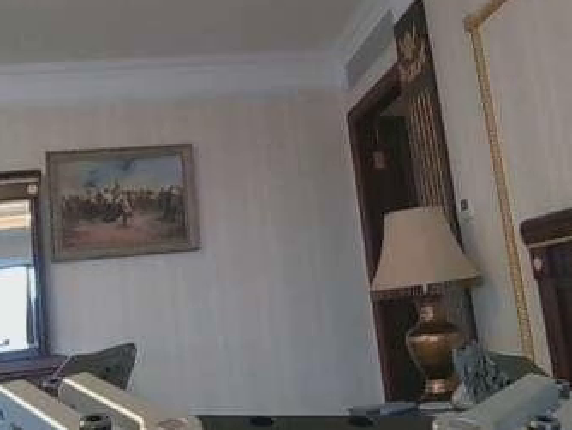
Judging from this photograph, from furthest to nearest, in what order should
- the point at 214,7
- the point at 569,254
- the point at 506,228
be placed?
the point at 214,7, the point at 506,228, the point at 569,254

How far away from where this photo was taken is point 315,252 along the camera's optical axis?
12.593 ft

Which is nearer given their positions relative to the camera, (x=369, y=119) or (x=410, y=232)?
(x=410, y=232)

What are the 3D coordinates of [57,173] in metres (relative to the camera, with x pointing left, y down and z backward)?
(1.244, -0.225, -3.598)

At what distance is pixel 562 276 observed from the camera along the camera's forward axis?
2.038m

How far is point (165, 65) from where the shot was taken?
381.2 cm

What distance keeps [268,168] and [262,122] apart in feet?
0.910

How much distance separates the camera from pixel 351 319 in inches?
150.20

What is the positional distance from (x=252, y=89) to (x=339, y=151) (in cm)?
62.9

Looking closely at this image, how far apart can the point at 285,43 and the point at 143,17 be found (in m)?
0.889

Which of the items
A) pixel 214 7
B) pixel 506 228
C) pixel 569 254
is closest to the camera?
pixel 569 254

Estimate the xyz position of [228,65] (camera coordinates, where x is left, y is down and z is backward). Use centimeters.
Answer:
(33.8, -87.6, -391.0)

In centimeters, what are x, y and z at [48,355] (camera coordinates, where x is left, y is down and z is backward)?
(120.6, 71.3, -337.0)

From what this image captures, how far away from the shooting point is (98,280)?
355.8cm

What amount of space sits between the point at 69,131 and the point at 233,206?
0.999m

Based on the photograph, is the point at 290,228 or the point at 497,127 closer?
the point at 497,127

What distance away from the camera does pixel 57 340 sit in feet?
11.362

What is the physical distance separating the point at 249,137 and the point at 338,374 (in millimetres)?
1425

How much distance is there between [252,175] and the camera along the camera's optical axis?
12.585 ft

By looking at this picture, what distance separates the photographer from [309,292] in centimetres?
379.2

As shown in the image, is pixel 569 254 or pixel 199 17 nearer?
pixel 569 254

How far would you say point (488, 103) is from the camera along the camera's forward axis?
8.013 ft

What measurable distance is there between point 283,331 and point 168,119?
1356 millimetres
